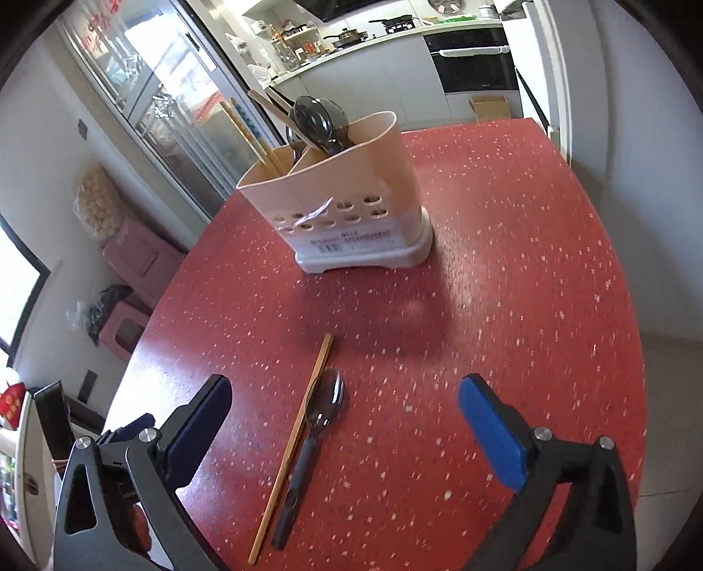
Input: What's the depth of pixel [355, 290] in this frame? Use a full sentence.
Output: The depth of pixel [355, 290] is 27.1 centimeters.
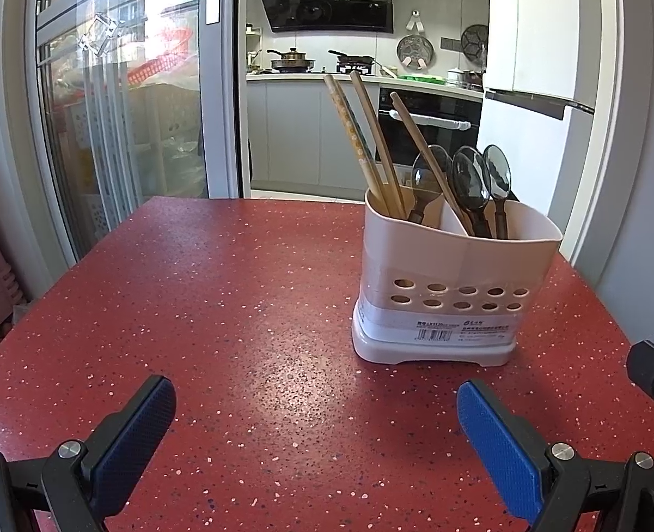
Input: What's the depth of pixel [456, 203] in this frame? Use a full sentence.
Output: The depth of pixel [456, 203] is 25.3 centimeters.
